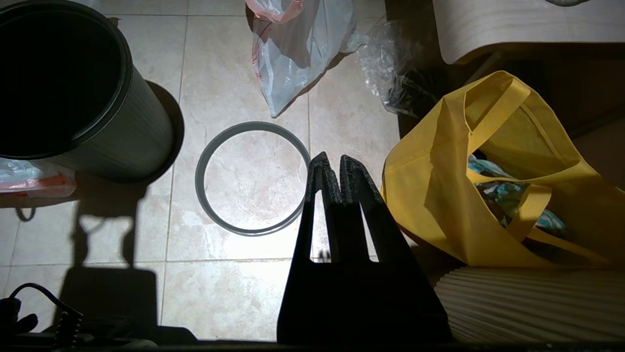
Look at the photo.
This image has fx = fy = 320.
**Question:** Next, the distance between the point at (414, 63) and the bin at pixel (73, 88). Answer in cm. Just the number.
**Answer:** 72.7

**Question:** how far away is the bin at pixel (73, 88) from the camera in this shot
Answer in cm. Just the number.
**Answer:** 61.7

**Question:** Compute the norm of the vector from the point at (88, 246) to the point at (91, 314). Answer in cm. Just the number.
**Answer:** 13.5

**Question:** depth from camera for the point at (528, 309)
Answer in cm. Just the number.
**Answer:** 35.3

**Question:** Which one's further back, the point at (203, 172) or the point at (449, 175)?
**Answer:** point at (203, 172)

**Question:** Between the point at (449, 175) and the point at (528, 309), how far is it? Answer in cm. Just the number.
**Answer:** 21.5

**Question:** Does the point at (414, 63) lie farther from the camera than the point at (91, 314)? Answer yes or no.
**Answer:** yes

